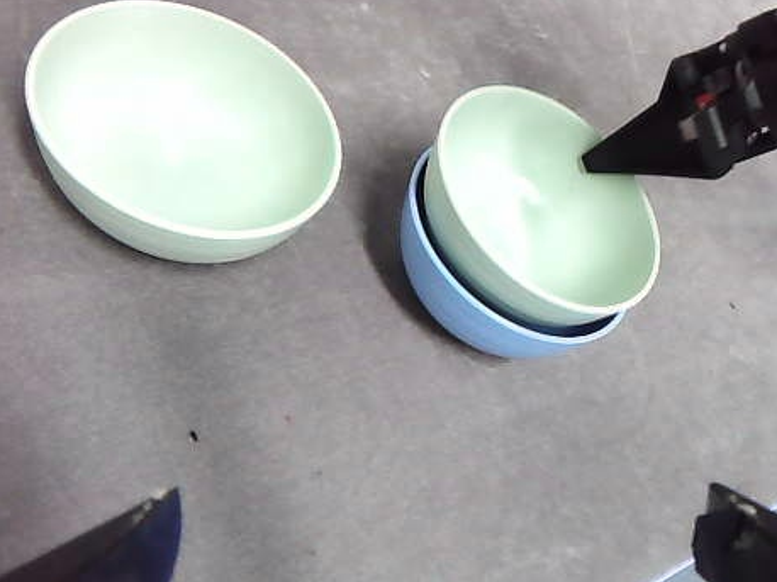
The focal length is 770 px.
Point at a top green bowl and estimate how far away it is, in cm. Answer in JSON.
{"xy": [184, 134], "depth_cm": 40.0}
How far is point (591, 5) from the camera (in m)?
0.687
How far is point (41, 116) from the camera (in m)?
0.319
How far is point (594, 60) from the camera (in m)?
0.645
